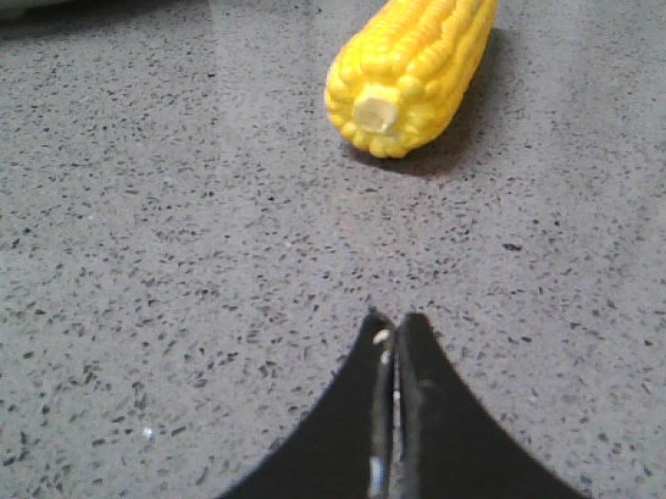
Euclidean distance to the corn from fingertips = 112 millimeters
